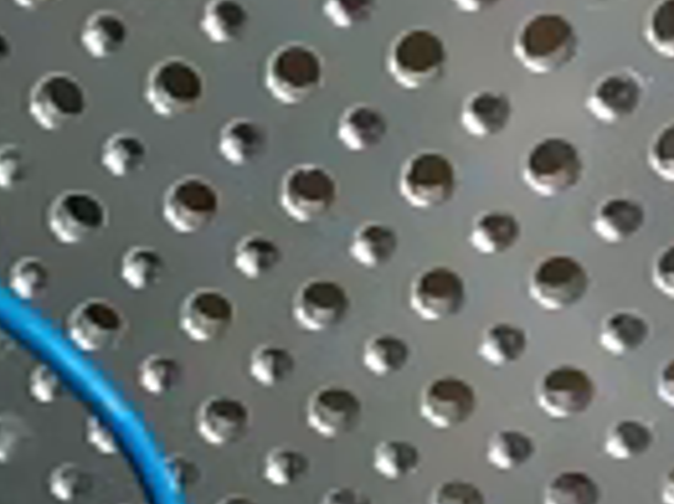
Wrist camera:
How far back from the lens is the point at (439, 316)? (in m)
0.270
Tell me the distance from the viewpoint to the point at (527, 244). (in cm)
26.5
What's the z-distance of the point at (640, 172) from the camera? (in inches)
10.3
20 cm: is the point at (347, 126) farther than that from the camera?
Yes
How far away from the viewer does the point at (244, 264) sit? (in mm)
268
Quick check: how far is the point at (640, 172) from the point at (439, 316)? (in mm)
41
